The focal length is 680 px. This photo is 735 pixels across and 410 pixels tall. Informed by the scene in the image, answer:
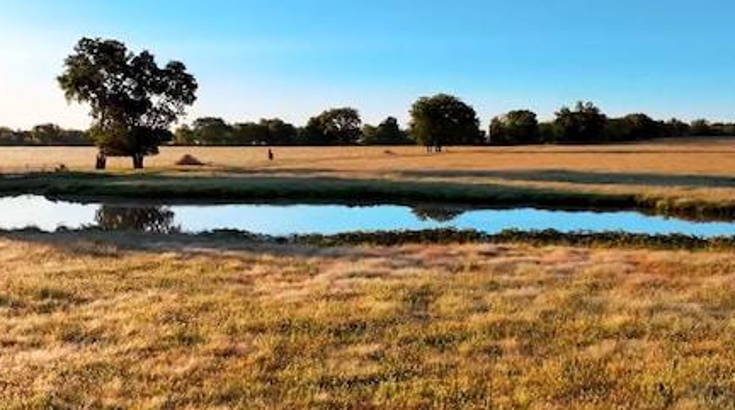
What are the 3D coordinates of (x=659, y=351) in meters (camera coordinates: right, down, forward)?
(4.79, 2.42, 11.70)

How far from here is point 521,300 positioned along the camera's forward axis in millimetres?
15386

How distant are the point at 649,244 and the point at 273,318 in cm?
1834

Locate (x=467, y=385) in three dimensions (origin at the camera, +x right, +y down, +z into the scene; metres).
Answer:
(1.41, 2.59, 9.91)

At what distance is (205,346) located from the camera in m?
11.5

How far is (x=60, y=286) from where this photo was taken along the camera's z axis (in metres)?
16.2

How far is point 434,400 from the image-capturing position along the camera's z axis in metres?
9.35

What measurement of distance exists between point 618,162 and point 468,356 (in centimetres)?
7056

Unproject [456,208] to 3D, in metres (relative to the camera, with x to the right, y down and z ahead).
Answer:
(5.31, 0.22, 41.67)

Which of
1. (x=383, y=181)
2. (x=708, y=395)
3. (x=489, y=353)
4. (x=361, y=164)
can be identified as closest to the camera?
(x=708, y=395)

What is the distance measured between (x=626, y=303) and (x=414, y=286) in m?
4.66

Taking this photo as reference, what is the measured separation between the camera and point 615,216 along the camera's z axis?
3721 centimetres

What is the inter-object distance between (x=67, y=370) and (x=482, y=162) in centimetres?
7274

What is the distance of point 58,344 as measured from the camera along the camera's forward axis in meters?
11.4

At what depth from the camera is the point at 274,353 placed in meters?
11.3

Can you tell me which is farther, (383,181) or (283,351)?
(383,181)

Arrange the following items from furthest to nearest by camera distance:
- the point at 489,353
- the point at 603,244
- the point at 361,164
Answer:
the point at 361,164
the point at 603,244
the point at 489,353

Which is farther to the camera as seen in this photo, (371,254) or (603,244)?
(603,244)

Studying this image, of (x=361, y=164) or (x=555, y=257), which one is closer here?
(x=555, y=257)

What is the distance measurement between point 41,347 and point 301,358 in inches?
179

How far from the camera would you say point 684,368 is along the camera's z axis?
10.8 metres

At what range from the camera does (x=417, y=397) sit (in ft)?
30.9

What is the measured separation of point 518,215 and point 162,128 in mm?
51702
